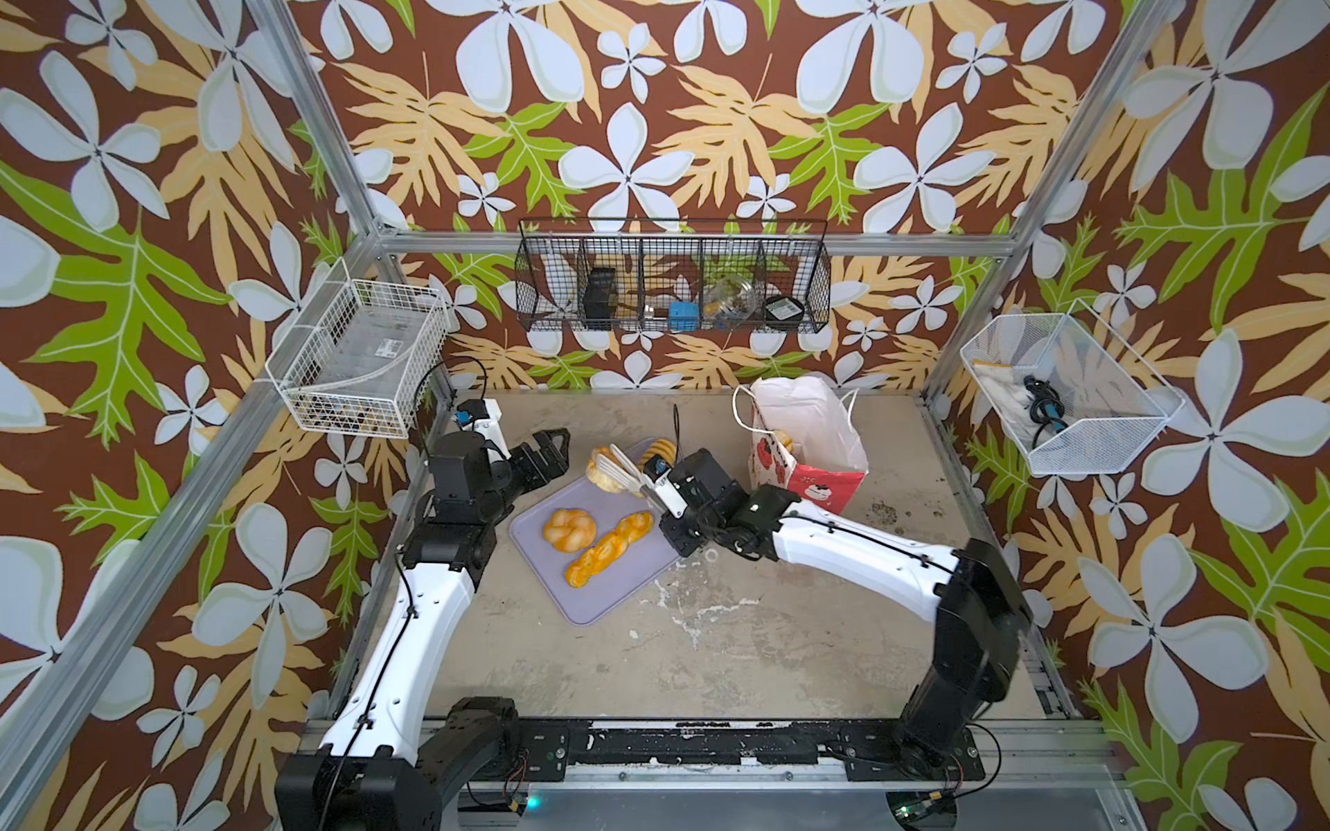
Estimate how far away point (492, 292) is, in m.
1.062
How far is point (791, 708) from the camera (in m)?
0.799
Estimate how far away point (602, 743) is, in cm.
76.6
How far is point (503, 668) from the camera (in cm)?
83.4
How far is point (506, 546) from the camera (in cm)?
97.2
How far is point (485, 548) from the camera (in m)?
0.566
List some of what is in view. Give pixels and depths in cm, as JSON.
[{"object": "round braided bun", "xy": [567, 531], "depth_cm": 96.3}, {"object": "black box in basket", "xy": [598, 294], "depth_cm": 102.8}, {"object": "black cable in basket", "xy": [1047, 407], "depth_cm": 82.9}, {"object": "black round container", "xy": [783, 309], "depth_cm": 97.5}, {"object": "black base rail", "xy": [497, 747], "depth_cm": 64.1}, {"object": "white mesh basket", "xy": [1074, 397], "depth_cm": 83.4}]
